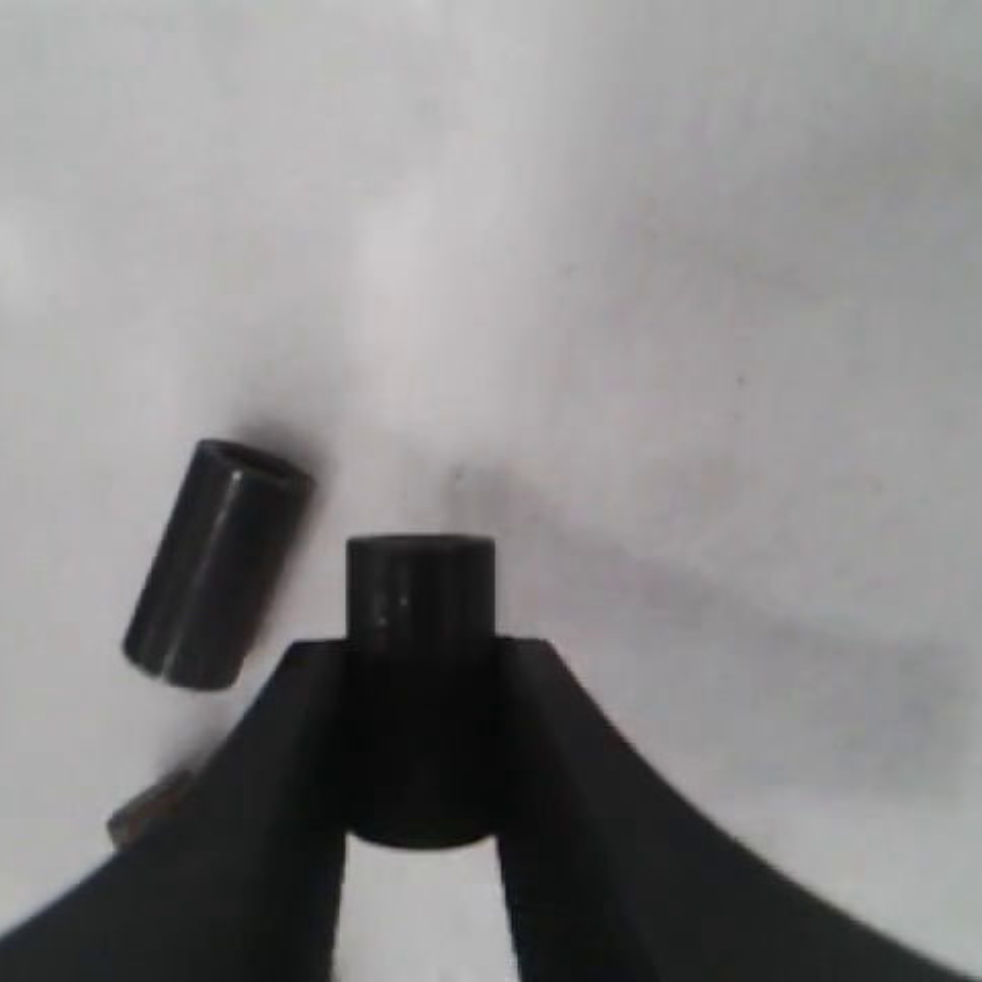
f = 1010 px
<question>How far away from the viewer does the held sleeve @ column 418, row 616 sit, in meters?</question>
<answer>Maybe 0.108 meters.</answer>
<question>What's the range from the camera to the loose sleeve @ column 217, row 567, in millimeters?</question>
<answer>Maybe 133 millimeters.</answer>
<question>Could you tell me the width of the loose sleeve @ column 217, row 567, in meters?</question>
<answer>Probably around 0.017 meters.</answer>
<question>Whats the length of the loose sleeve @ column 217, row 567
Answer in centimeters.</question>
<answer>Around 3.4 centimeters long.</answer>
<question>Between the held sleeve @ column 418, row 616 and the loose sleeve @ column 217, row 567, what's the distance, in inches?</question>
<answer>I'd say 1.4 inches.</answer>
